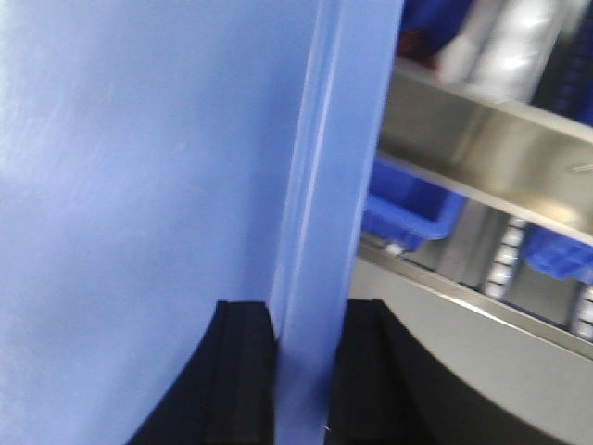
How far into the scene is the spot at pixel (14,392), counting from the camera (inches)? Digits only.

6.9

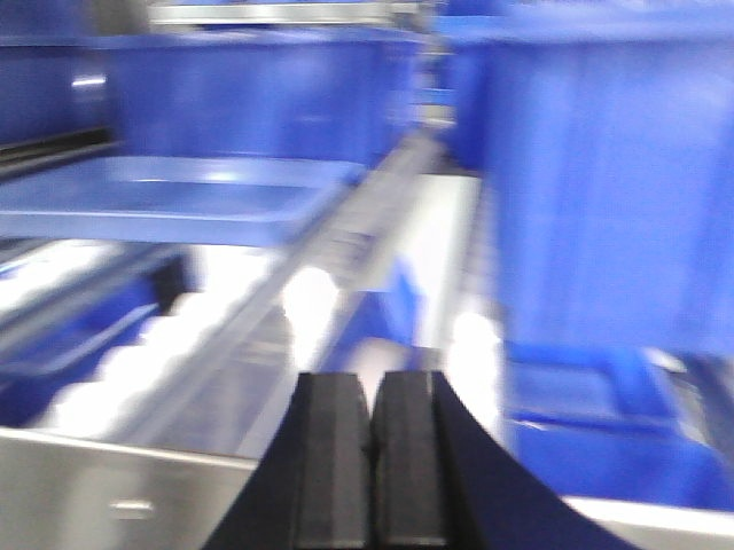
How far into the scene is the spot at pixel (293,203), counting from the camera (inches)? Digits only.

23.2

